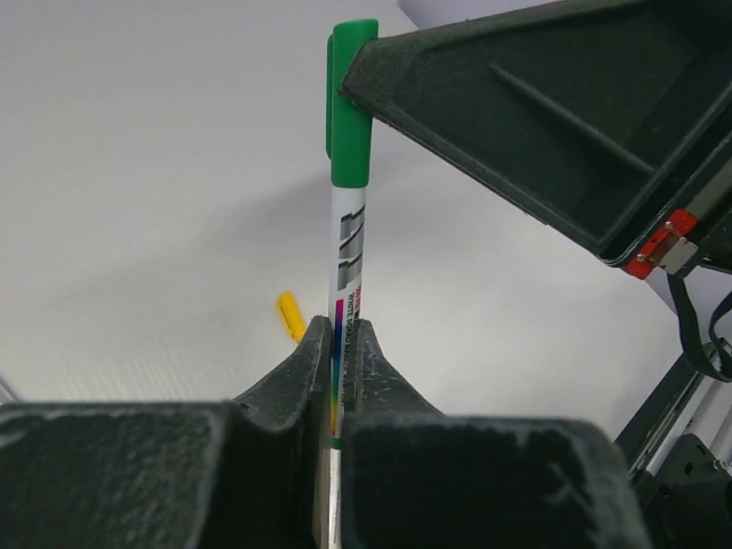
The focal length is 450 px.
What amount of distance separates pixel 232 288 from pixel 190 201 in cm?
8.8

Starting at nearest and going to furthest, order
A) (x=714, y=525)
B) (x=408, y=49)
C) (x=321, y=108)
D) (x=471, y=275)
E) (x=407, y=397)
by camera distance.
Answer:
1. (x=407, y=397)
2. (x=408, y=49)
3. (x=714, y=525)
4. (x=471, y=275)
5. (x=321, y=108)

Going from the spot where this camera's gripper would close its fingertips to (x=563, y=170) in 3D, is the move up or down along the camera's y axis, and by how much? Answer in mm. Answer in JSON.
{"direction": "up", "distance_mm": 47}

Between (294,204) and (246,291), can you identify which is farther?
(294,204)

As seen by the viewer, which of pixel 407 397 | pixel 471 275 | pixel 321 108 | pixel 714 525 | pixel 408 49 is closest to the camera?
pixel 407 397

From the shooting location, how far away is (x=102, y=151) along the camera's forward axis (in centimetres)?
36.5

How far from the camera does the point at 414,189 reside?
1.609 ft

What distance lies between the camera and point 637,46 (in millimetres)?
107

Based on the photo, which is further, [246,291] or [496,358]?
[496,358]

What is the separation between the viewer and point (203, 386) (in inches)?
11.83

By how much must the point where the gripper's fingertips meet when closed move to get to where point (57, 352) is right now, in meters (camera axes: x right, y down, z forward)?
(-0.194, 0.028, 0.129)

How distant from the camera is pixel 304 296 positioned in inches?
14.47

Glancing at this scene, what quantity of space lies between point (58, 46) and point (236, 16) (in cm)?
20.6

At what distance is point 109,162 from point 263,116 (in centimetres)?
16.1

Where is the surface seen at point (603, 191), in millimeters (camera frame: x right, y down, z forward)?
(62, -22, 116)

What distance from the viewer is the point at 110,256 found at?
0.32 m

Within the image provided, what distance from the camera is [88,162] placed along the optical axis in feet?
1.17

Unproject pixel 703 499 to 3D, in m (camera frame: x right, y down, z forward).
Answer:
(0.267, 0.175, 0.349)

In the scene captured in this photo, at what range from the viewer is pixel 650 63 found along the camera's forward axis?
0.11m

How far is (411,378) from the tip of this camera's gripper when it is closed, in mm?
229

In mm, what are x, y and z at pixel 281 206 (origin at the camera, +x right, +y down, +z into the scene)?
(-75, -65, 407)

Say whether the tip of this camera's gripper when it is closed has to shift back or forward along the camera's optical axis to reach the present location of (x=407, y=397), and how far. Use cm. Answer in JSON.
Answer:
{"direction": "back", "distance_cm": 6.5}

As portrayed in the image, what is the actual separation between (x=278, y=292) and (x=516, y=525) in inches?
13.40

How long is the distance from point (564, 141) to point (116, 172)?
35.7 centimetres

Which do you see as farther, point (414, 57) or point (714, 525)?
point (714, 525)

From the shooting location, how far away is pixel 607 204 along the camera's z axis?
0.12m

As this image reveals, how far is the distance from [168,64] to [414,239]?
30.4 centimetres
